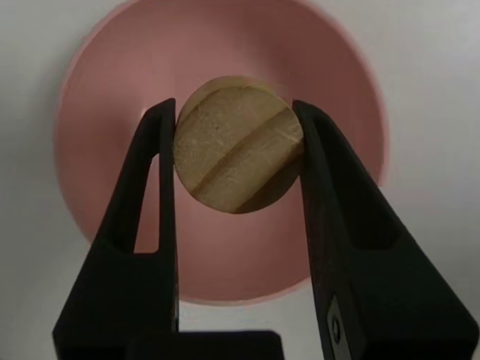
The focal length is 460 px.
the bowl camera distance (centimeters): 23.8
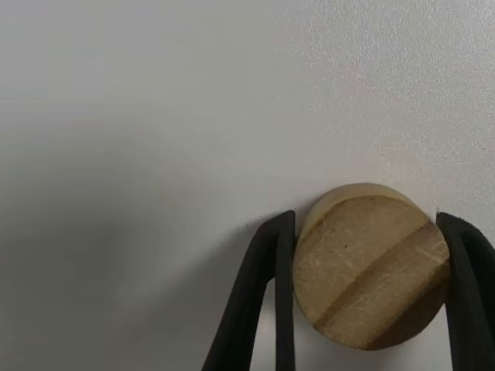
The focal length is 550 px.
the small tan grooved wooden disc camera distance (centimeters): 10.8
